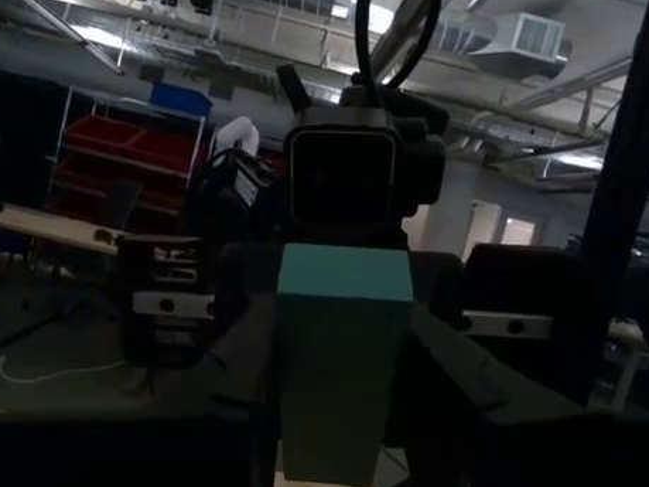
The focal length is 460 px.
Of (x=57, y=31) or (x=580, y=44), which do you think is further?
(x=57, y=31)

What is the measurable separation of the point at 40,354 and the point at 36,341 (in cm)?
17.7

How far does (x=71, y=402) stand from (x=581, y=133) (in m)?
4.049

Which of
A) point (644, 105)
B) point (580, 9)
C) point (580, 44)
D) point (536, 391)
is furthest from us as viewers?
point (580, 44)

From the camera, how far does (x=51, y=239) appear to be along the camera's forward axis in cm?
217.8

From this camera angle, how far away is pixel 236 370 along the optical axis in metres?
0.068

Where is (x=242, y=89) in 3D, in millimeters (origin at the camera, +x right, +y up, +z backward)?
(-731, 1363, -4024)

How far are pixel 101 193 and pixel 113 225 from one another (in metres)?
0.414

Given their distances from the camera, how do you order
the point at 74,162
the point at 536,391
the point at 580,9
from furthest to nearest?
the point at 74,162, the point at 580,9, the point at 536,391

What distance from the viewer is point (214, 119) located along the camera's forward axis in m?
3.926

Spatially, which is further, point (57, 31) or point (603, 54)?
point (57, 31)

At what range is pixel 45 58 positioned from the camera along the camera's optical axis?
11.932 feet

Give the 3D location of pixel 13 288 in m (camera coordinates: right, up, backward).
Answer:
(-2.308, -0.331, -3.239)

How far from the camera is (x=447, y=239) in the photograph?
165.91 inches

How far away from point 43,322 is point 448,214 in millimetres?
3346

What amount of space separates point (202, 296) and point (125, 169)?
3553 millimetres

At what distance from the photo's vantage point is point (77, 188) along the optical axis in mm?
3331

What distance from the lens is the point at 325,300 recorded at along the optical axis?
81mm

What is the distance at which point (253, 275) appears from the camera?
16.5cm

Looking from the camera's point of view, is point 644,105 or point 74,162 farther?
point 74,162

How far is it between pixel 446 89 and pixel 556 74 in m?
0.875

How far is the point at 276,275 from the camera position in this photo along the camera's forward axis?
0.165m

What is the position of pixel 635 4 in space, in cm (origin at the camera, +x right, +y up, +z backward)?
(171.3, 131.5, -260.6)
